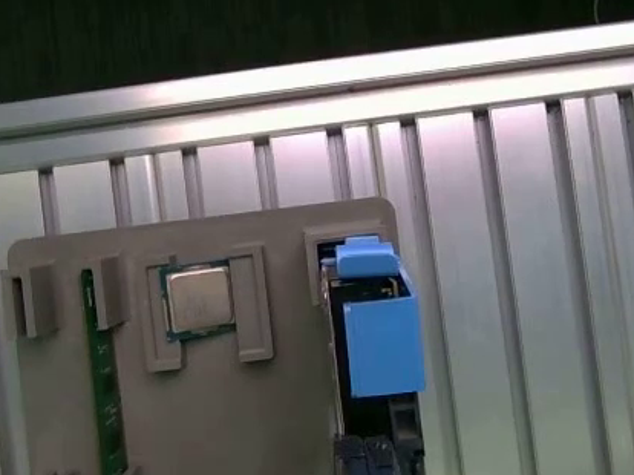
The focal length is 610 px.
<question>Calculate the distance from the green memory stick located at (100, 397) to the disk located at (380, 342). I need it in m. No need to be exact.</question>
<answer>As the crow flies, the green memory stick located at (100, 397) to the disk located at (380, 342) is 0.19 m.</answer>
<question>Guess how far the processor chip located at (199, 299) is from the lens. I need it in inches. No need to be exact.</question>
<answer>From the lens, the processor chip located at (199, 299) is about 12 in away.</answer>
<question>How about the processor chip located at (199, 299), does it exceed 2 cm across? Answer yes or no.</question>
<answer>yes</answer>
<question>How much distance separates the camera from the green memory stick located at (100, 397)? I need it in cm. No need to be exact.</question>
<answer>The camera is separated from the green memory stick located at (100, 397) by 30 cm.</answer>
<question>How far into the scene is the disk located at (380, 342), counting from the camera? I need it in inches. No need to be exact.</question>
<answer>The disk located at (380, 342) is at a depth of 6 in.</answer>
